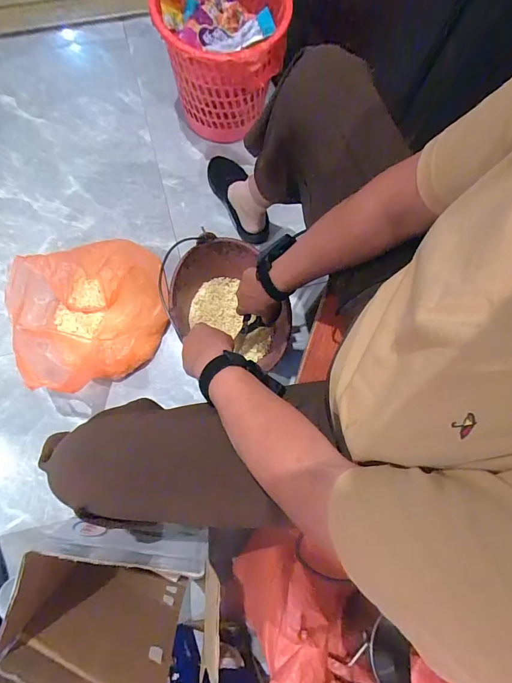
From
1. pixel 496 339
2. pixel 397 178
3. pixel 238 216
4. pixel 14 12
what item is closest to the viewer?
pixel 496 339

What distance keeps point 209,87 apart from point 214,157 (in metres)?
0.152

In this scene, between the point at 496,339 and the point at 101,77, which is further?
the point at 101,77

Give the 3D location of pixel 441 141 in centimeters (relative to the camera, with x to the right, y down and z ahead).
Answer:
(16.6, -17.8, 34.6)

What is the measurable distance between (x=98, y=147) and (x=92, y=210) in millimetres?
172

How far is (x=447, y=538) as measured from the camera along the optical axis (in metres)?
0.170

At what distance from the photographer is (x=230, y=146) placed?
93.8 centimetres

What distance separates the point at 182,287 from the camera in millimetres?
739

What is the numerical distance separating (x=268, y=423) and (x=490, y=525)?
20.4cm

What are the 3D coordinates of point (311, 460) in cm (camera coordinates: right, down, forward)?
(4.5, 10.1, 30.0)

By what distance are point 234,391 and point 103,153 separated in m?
0.849

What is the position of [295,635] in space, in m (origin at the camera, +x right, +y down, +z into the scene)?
(0.050, 0.386, 0.456)

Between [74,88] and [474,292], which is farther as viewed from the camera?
[74,88]

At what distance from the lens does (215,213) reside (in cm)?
92.2

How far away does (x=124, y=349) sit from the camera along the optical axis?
2.561 ft

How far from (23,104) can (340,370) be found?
112.2cm

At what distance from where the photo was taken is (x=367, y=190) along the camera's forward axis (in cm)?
42.0

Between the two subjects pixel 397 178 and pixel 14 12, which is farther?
pixel 14 12

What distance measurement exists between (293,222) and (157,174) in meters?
0.365

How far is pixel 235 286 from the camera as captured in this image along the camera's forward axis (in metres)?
0.829

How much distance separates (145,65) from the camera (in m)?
1.019

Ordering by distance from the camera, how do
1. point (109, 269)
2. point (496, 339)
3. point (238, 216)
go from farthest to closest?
point (238, 216), point (109, 269), point (496, 339)

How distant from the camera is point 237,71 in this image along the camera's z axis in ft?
2.490
